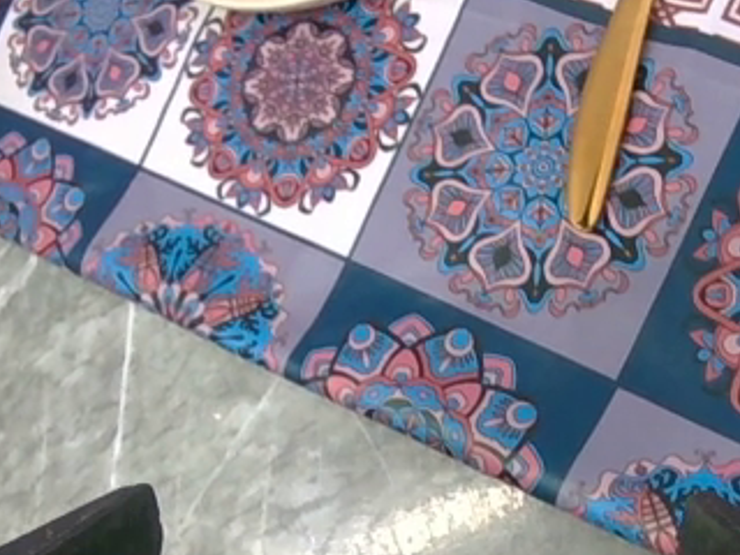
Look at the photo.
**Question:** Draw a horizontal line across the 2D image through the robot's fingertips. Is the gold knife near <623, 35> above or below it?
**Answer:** above

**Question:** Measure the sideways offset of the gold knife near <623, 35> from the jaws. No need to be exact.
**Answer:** right: 7 cm

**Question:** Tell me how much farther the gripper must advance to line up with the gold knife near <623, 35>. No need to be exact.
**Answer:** roughly 22 cm

